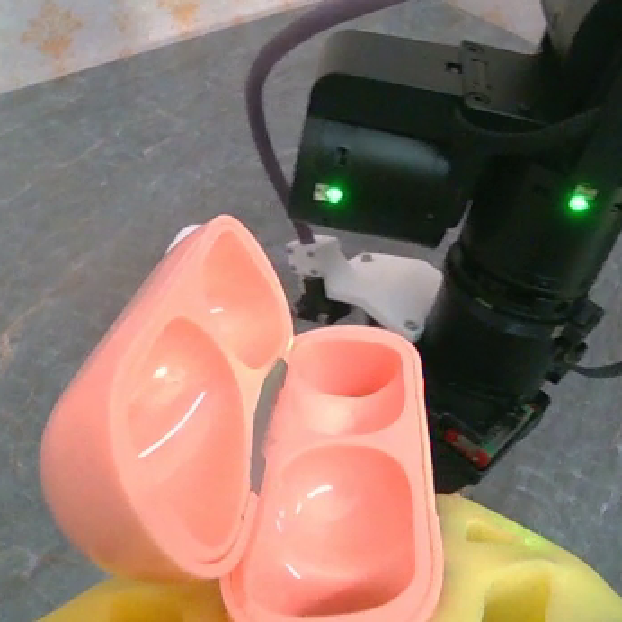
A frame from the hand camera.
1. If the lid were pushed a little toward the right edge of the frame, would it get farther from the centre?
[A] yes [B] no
[B] no
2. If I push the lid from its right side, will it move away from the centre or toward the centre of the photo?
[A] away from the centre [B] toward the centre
[A] away from the centre
